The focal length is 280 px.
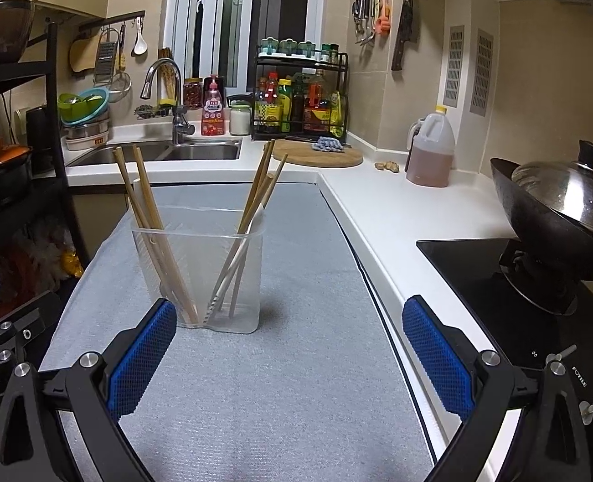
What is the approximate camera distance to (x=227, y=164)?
785mm

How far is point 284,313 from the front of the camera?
382mm

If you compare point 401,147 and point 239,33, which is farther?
point 239,33

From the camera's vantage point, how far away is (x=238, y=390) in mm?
274

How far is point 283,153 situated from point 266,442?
0.780 m

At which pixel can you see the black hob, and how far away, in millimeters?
[517, 313], 306 millimeters

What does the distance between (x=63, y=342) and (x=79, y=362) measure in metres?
0.338

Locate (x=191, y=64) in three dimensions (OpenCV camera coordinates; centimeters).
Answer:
(-52.1, -87.2, 111.4)

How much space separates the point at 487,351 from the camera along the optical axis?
2.80 inches

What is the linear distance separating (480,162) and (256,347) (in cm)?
92.3

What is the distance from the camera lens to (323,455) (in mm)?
214

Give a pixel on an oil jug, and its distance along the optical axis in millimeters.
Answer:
(430,153), 719 millimeters

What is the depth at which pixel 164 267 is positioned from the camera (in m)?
0.293

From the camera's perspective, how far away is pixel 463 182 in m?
0.821

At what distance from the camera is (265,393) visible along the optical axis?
0.274m

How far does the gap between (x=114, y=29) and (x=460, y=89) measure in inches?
58.64

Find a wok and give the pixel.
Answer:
[543,227]

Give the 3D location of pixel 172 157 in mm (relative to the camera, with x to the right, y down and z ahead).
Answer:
(-478, -320, 973)

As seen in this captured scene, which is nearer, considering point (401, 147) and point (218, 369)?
point (218, 369)

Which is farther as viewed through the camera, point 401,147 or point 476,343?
point 401,147
